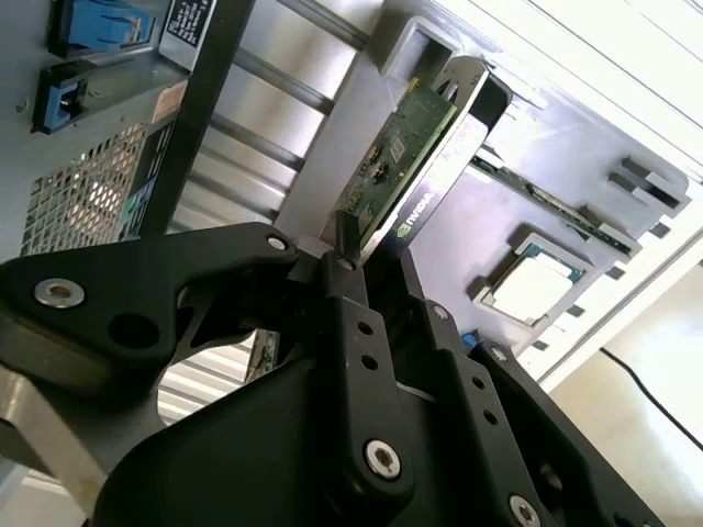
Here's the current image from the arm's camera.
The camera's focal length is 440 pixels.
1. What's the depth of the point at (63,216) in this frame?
It's about 0.155 m away.
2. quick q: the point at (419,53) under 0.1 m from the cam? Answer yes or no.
No
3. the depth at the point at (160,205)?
It's roughly 0.262 m from the lens.
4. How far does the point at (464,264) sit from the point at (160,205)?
About 0.200 m.
